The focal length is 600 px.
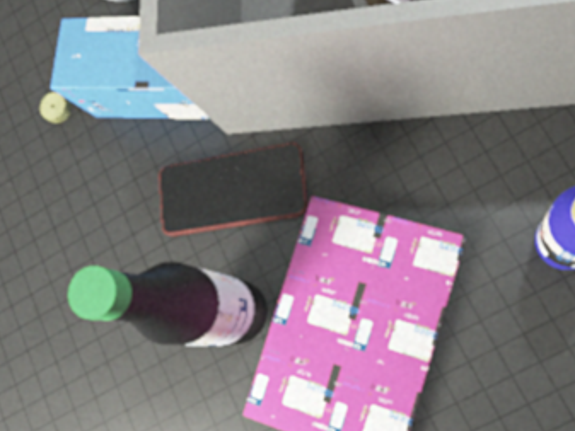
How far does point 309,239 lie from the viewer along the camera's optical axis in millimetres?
537

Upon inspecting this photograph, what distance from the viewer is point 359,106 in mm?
529

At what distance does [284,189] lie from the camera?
56.5 cm

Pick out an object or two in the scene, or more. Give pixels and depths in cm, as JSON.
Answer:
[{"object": "bottle", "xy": [173, 304], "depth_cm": 39.8}, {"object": "phone", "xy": [232, 189], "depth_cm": 57.9}]

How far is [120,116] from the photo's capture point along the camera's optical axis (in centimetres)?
63.8

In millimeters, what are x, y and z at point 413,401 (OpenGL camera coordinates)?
(104, -153, -484)

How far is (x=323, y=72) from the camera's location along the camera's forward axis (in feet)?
1.53

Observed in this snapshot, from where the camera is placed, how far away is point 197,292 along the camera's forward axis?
418 mm

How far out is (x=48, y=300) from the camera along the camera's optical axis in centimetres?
62.1

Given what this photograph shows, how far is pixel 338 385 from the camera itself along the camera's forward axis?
504 millimetres
